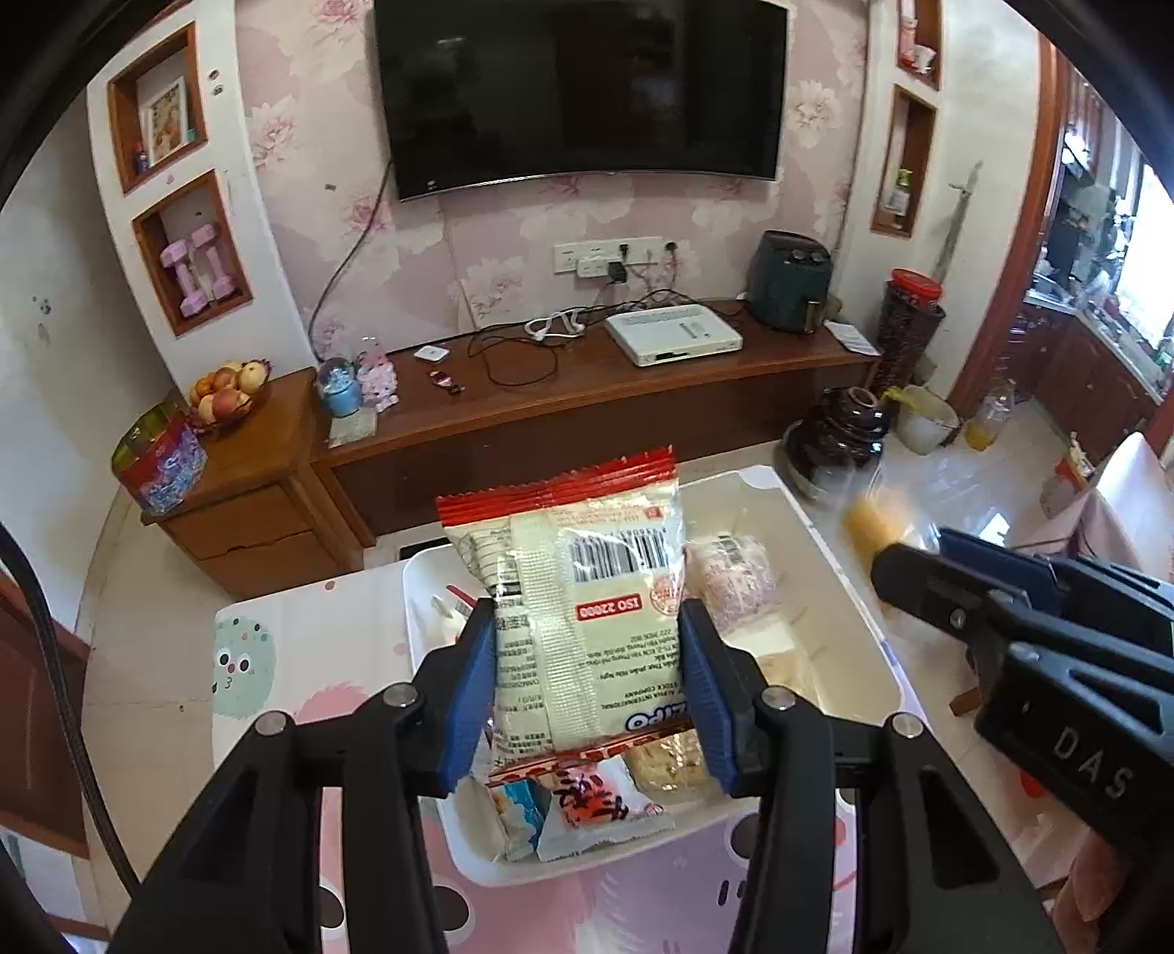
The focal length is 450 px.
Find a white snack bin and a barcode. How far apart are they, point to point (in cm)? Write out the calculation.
White snack bin: at (862, 684), depth ≈ 26.9 cm
Barcode: at (625, 551), depth ≈ 10.8 cm
Offset across the image ≈ 23.4 cm
Depth offset = 26.9 − 10.8 = 16.1 cm
Total distance = √(offset across the image² + depth offset²) = √(23.4² + 16.1²) = 28.4 cm
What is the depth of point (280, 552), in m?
0.925
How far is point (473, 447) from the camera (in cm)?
106.1
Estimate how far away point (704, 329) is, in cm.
115.0
